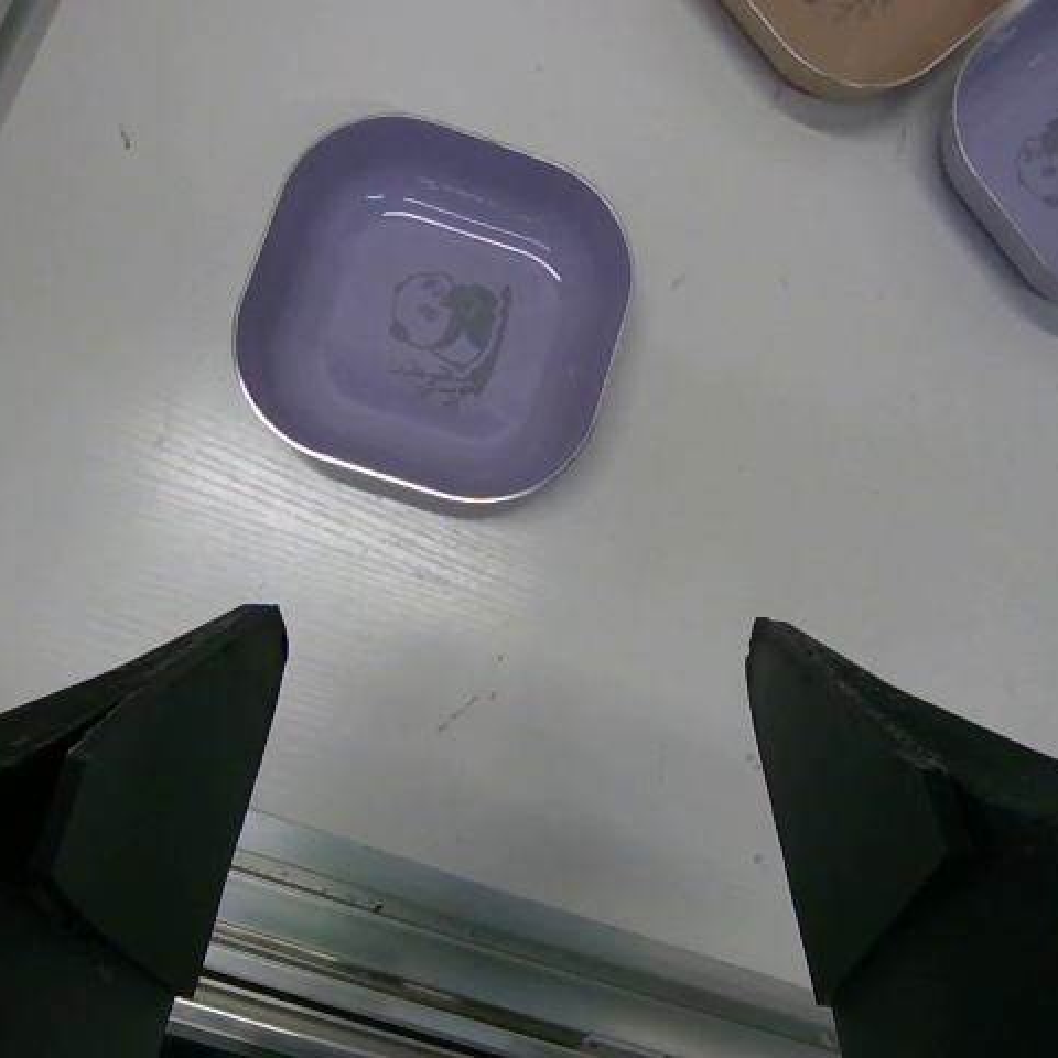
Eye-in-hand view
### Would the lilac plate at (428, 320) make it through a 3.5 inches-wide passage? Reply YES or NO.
NO

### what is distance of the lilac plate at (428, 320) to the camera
about 14.3 inches

